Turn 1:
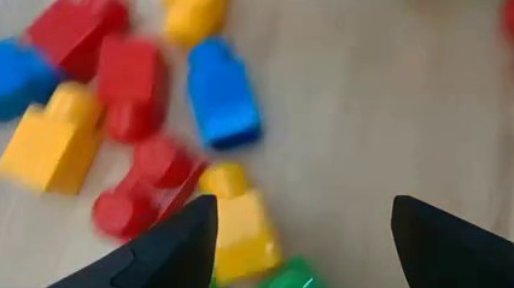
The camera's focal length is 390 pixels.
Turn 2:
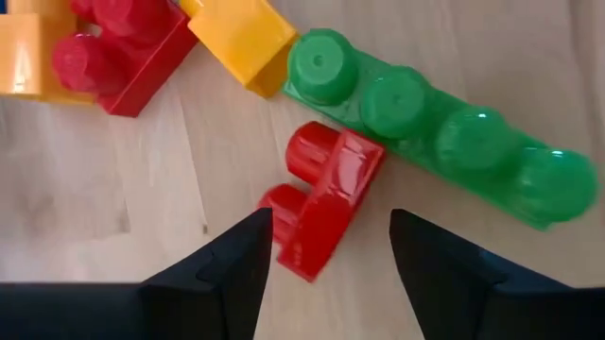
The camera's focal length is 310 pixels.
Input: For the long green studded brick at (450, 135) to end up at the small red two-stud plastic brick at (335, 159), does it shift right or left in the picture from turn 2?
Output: left
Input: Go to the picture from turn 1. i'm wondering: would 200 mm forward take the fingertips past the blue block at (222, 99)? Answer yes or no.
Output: yes
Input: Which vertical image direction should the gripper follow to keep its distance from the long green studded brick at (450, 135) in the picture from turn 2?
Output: down
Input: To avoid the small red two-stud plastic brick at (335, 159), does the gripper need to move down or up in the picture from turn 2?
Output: down
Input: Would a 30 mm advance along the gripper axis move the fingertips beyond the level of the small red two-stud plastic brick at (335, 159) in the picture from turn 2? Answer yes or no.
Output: yes
